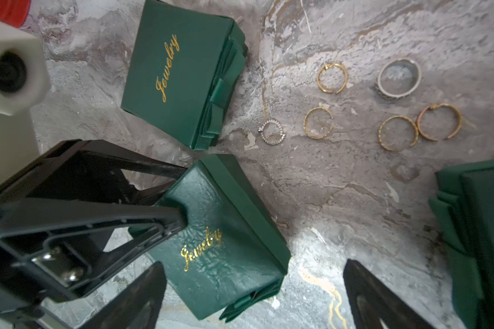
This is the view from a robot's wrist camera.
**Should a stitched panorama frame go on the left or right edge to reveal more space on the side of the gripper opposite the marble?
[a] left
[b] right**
a

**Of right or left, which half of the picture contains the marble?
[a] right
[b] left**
a

